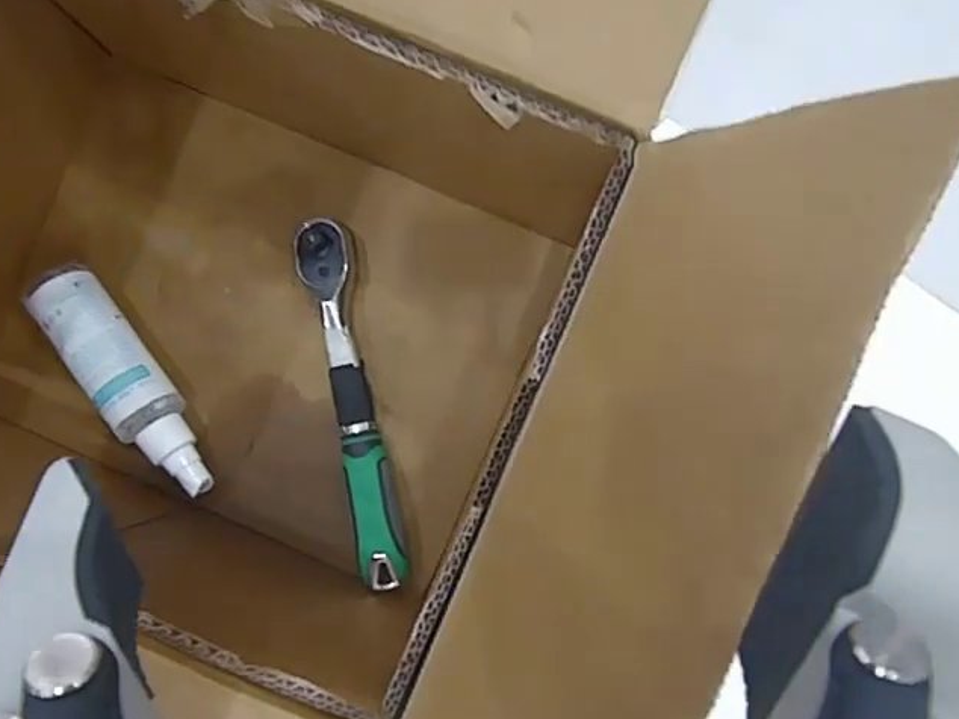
(1) Tell me how wide the white bottle is.
Options: 71 millimetres | 18 millimetres | 35 millimetres
Solution: 35 millimetres
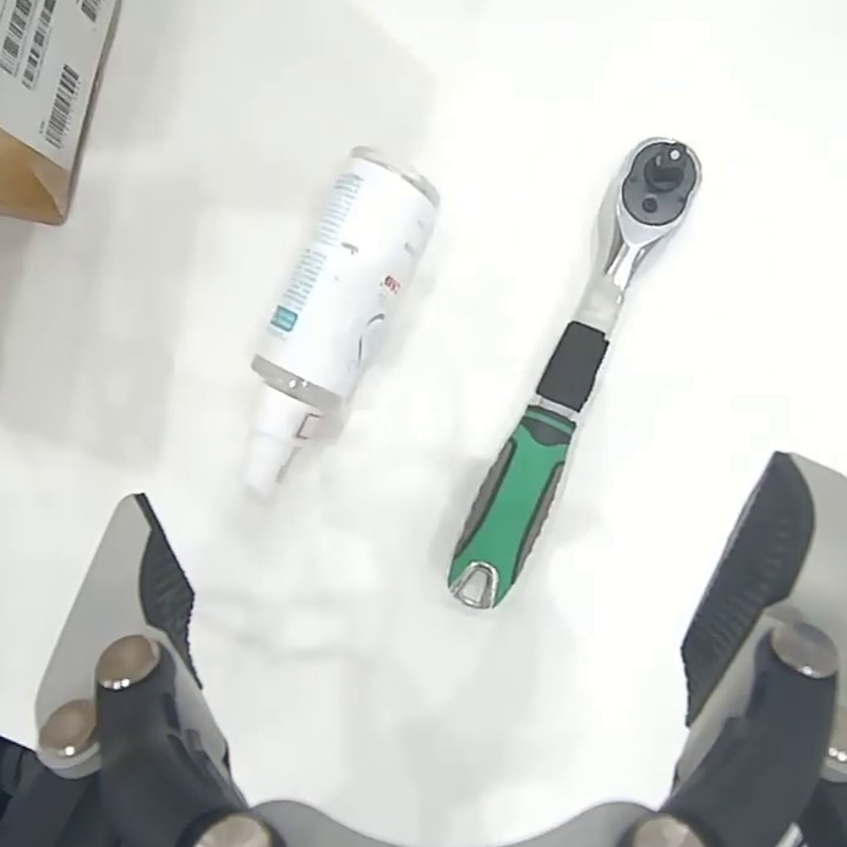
(2) Tell me how wide the green handle is.
Options: 87 millimetres | 28 millimetres | 49 millimetres | 16 millimetres
Solution: 28 millimetres
